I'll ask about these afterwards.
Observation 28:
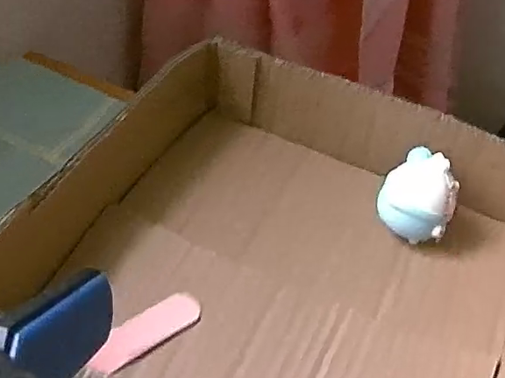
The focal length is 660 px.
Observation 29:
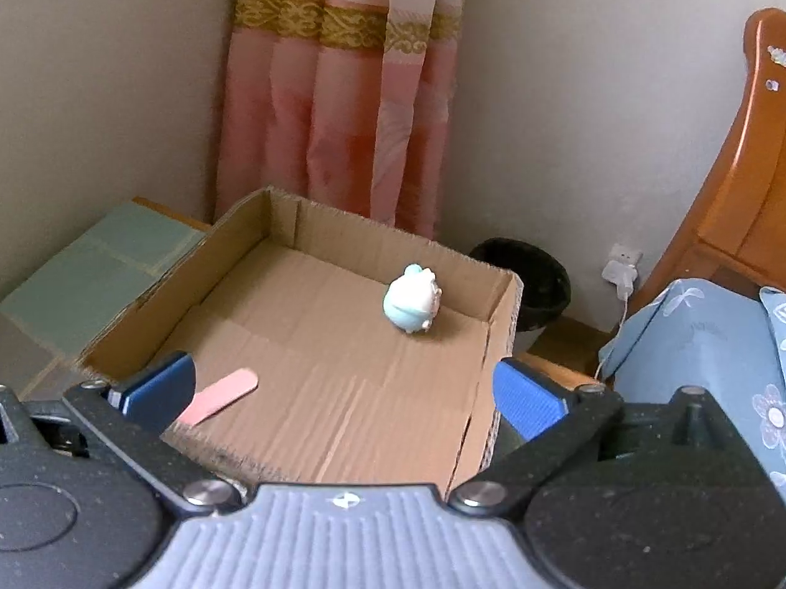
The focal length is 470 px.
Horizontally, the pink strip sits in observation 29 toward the left.
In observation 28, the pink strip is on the left.
